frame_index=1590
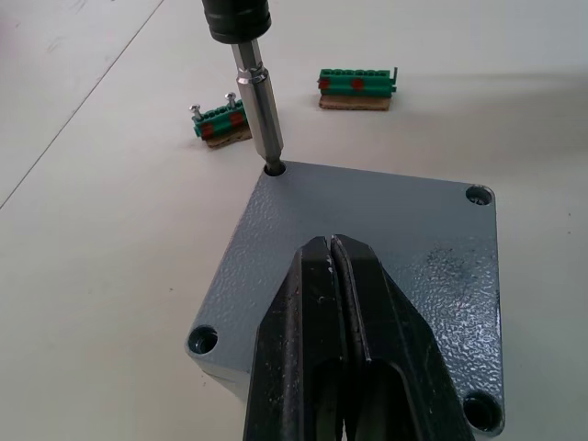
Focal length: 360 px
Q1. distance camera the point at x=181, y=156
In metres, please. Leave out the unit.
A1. 0.234

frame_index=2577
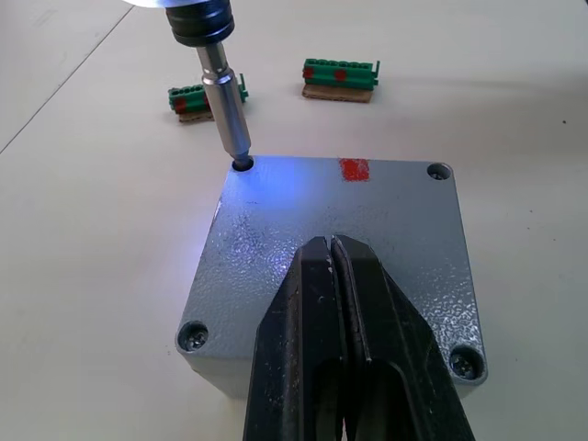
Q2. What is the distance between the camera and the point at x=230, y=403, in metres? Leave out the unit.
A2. 0.134

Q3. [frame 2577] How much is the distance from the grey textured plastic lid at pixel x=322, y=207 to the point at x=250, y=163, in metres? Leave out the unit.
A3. 0.032

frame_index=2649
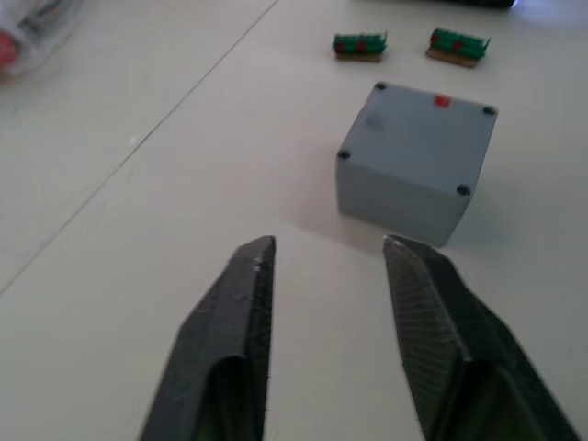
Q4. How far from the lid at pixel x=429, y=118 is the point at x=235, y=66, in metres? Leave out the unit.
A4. 0.218

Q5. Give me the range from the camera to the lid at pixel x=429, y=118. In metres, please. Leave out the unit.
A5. 0.214

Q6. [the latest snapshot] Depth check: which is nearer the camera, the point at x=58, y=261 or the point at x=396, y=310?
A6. point at x=396, y=310

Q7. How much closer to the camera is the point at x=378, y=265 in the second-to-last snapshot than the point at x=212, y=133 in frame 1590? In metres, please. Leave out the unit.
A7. 0.147

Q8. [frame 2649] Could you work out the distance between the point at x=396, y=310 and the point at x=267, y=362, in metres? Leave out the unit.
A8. 0.036

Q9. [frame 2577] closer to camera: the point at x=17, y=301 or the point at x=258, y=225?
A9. point at x=258, y=225

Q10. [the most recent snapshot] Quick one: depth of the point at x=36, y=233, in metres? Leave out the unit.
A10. 0.283

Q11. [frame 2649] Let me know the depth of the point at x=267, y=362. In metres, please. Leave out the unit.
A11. 0.069

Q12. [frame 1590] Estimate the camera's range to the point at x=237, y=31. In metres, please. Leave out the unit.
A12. 0.092

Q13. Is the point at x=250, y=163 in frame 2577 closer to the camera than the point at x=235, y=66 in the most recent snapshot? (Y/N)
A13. Y

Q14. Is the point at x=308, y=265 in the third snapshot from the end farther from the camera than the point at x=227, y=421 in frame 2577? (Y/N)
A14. N

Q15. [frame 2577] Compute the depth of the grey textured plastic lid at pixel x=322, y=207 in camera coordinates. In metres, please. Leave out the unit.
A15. 0.116

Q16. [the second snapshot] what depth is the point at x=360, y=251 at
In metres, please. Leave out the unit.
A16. 0.089

